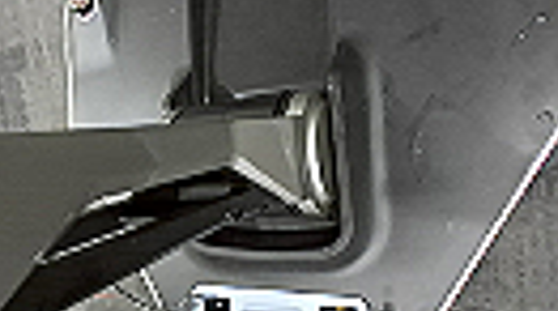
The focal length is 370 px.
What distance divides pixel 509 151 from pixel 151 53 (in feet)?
1.454

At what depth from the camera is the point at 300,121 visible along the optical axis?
351mm

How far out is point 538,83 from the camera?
332 mm

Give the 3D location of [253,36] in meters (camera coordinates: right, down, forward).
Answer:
(-0.032, -0.153, 0.481)

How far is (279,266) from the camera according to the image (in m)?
0.434

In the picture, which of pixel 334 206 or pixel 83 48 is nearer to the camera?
pixel 334 206

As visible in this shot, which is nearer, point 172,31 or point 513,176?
point 513,176

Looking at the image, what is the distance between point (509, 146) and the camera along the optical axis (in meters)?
0.342

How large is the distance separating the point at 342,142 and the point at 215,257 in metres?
0.222

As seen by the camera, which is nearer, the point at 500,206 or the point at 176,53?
the point at 500,206

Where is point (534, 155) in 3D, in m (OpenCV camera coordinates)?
(0.232, 0.000, 0.333)

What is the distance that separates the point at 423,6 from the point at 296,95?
0.156 meters

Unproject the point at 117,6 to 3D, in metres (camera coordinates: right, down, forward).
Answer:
(-0.229, -0.211, 0.533)

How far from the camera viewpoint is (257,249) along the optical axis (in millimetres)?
426

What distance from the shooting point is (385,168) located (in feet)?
1.265

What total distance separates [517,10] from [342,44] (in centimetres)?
16.3

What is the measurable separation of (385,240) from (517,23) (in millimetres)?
241

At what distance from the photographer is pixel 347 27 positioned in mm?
400

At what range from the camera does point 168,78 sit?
499 millimetres

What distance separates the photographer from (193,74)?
48.4 centimetres

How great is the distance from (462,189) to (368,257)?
0.118m
